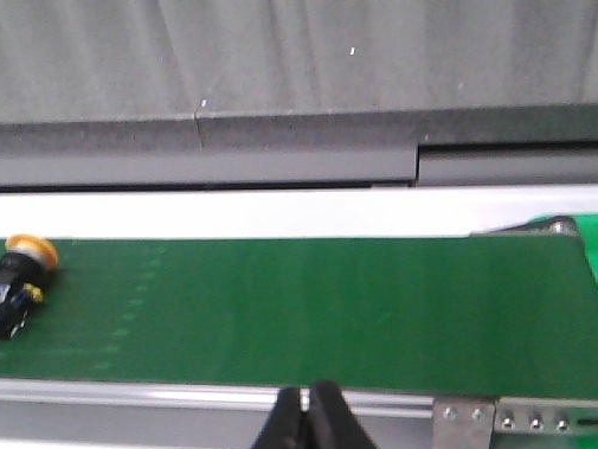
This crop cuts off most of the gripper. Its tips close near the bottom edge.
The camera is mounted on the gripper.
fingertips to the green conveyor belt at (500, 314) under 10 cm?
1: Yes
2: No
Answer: 2
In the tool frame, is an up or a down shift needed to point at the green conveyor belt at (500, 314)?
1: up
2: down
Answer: 2
